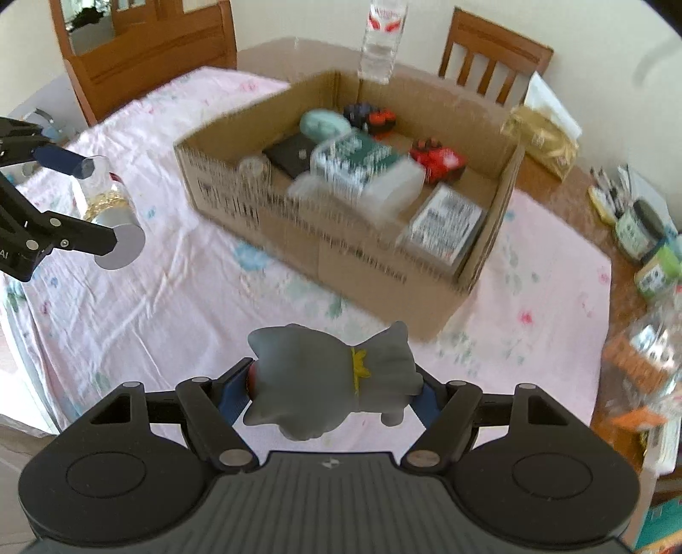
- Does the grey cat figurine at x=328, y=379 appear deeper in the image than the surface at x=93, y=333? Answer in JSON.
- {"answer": false}
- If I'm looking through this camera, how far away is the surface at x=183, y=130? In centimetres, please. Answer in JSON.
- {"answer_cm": 34.9}
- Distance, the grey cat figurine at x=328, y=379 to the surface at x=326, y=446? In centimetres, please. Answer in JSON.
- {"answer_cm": 10.7}
